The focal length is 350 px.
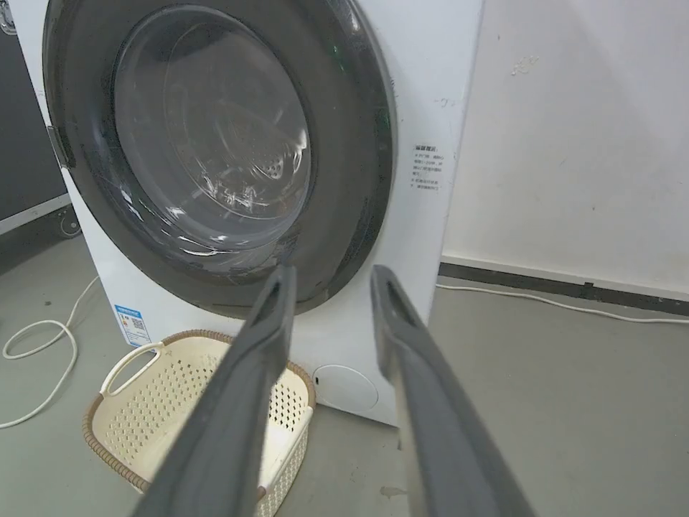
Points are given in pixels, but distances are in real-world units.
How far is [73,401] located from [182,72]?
644 millimetres

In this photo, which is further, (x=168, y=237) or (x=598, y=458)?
(x=598, y=458)

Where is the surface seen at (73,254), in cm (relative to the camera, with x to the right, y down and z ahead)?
(-92.2, -1.3, 112.7)

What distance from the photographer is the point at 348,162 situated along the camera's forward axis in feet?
1.171

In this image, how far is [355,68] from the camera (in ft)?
1.026

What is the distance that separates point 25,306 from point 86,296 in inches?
6.13

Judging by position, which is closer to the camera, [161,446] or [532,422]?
[161,446]

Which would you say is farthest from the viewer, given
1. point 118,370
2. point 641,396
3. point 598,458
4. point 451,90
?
point 641,396

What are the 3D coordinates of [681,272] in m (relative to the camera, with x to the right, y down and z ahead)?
(0.811, 0.034, 0.855)

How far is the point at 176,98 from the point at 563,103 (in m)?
0.764

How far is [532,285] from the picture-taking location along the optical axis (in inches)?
37.98

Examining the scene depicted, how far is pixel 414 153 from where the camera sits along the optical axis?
36.7 cm

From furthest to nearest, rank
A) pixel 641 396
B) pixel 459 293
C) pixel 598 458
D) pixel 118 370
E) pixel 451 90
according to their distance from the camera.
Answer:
pixel 459 293 > pixel 641 396 > pixel 598 458 > pixel 118 370 > pixel 451 90

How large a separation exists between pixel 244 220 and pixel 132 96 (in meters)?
0.227

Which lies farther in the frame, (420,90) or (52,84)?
(52,84)

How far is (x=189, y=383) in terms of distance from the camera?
630 millimetres

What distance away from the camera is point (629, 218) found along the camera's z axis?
0.825m

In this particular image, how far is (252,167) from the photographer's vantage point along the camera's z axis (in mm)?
476

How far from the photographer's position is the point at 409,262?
1.412 ft

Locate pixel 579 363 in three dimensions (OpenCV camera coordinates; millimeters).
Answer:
(502, 225, 765)

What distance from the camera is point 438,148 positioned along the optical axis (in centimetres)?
35.8

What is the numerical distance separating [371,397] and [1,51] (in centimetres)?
130.2

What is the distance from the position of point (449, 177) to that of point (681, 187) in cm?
74.3
